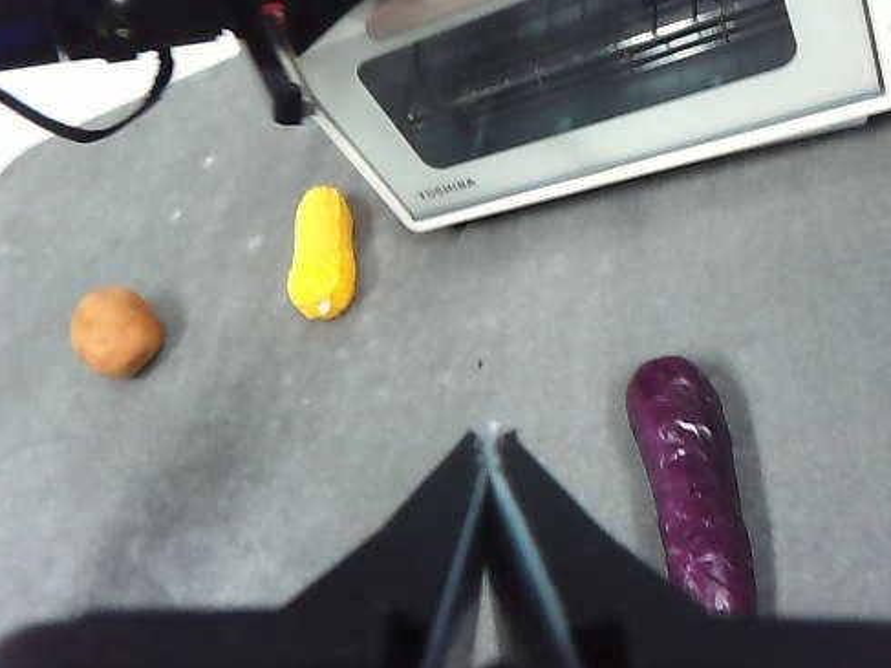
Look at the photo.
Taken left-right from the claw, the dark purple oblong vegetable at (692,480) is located 81 millimeters right.
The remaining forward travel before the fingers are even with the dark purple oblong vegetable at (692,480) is 186 millimeters.
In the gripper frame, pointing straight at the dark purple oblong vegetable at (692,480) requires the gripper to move down.
